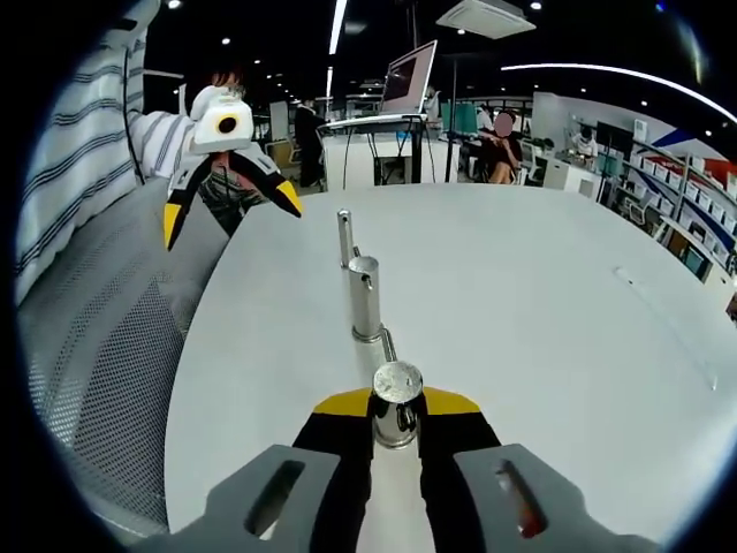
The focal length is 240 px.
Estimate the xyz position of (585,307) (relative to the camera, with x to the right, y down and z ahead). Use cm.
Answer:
(22.8, 2.7, 20.7)

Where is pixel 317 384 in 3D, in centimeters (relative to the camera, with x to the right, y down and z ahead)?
(-4.6, 7.0, 15.5)

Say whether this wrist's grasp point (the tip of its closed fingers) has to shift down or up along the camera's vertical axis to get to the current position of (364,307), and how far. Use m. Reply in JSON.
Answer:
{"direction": "up", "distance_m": 0.045}

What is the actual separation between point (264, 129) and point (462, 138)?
163.40 inches

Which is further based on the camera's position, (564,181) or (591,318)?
(564,181)

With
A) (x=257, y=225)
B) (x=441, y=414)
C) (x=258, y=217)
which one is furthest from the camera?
(x=258, y=217)

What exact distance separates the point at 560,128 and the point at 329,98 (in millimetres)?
4882

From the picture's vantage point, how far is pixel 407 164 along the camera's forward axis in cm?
225.4

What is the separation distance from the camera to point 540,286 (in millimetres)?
239

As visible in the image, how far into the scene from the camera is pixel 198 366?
0.509 ft

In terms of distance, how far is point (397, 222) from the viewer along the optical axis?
370 mm

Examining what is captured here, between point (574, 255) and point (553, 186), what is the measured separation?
3.195 m

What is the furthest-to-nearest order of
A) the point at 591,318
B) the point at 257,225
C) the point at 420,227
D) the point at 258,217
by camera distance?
the point at 258,217 > the point at 257,225 > the point at 420,227 > the point at 591,318

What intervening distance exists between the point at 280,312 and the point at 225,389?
0.295 feet

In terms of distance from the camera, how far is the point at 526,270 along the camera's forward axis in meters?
0.265

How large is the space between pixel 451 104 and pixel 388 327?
188.1 centimetres

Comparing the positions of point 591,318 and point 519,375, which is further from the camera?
point 591,318

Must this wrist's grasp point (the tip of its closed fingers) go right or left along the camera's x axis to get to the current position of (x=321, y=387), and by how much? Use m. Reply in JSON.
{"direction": "left", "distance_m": 0.047}

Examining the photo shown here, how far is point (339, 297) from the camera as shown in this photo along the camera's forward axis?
0.749ft

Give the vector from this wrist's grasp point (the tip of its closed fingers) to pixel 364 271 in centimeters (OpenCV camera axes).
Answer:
(-1.6, -6.9, 2.3)

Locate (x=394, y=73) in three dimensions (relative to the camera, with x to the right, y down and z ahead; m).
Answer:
(0.035, -0.734, 0.622)

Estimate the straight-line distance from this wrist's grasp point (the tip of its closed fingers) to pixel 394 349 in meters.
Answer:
0.054

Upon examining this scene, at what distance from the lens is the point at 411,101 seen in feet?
1.774

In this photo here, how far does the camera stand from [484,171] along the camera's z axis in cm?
205.9

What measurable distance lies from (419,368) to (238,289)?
208 millimetres

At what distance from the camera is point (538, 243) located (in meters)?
0.324

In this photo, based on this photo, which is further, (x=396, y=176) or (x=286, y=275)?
(x=396, y=176)
